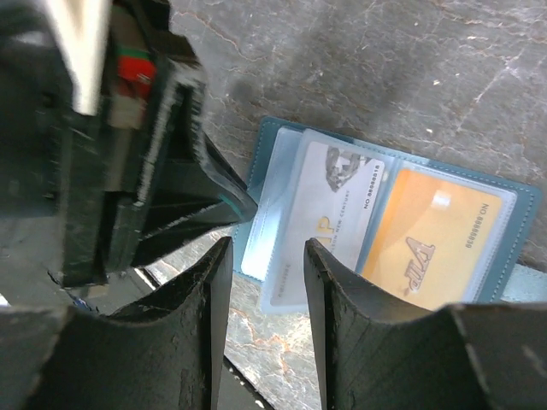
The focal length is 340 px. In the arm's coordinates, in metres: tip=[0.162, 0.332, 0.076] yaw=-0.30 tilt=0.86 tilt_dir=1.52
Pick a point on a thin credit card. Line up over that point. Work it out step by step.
Thin credit card: at (438, 222)
Going straight down, the gripper lands at: (293, 229)
Offset right in the image ≈ 0.082 m
Offset up in the image ≈ 0.005 m
Image right, in the arm's axes = (cos(yaw), sin(yaw)) = (cos(-0.30), sin(-0.30)) = (0.955, -0.296)
Image up, in the arm's axes = (-sin(yaw), cos(yaw)) = (0.296, 0.955)
Move = offset right × image right + offset up × image up = 0.082 × (0.955, -0.296) + 0.005 × (0.296, 0.955) = (0.080, -0.019) m
New position = tip + move = (0.162, 0.332) + (0.080, -0.019) = (0.242, 0.313) m
Length of the move = √(0.080² + (-0.019)²) = 0.082 m
Lined up to begin with (within 0.02 m)? 0.082 ≥ 0.02, so no
